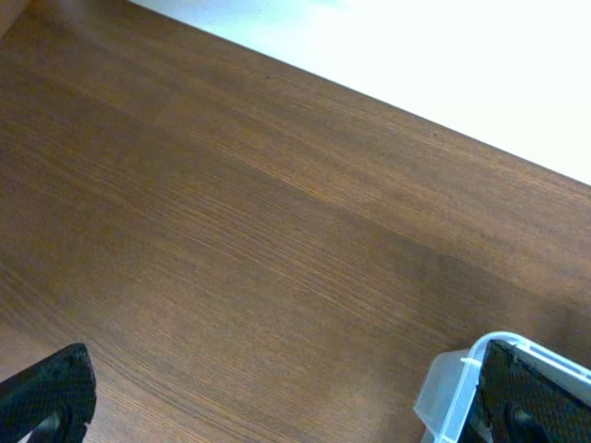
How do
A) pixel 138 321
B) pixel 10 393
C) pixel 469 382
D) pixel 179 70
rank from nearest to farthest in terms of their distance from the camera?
pixel 10 393 → pixel 469 382 → pixel 138 321 → pixel 179 70

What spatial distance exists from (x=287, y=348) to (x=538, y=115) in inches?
13.90

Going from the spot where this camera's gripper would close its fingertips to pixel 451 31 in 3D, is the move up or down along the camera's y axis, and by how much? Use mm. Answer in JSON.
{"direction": "up", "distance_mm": 207}

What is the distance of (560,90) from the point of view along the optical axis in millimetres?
370

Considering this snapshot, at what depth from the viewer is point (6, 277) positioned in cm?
43.8

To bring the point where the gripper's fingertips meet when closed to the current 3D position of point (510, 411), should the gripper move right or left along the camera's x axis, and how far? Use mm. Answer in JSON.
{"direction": "right", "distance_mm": 47}

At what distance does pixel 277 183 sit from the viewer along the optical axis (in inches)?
18.41

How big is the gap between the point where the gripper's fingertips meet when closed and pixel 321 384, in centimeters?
34.5

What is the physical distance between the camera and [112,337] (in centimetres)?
42.2

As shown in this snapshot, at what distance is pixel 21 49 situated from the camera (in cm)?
51.5

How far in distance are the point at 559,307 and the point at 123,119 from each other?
0.55 metres

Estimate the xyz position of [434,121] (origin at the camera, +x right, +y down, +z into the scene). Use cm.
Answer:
(16.9, -12.2, 48.9)

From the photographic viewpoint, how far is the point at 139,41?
0.52m

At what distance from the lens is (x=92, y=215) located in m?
0.46

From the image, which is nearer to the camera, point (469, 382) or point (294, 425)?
point (469, 382)

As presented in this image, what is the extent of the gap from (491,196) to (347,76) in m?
0.22

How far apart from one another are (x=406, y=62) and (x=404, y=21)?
5.2 cm

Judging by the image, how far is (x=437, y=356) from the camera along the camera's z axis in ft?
1.36

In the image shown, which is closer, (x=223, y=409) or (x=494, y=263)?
(x=223, y=409)

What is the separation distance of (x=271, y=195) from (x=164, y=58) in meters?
0.23

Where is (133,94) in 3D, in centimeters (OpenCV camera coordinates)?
(-20.4, -16.0, 49.8)

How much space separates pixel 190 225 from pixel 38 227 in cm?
17.6

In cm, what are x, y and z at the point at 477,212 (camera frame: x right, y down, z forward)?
(20.8, -1.1, 45.9)

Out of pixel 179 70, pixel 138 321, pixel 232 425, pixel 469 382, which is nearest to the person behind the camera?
pixel 469 382

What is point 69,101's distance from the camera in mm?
495

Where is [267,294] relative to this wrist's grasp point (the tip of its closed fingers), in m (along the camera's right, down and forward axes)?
(-0.028, 0.046, 0.340)

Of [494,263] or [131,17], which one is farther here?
[131,17]
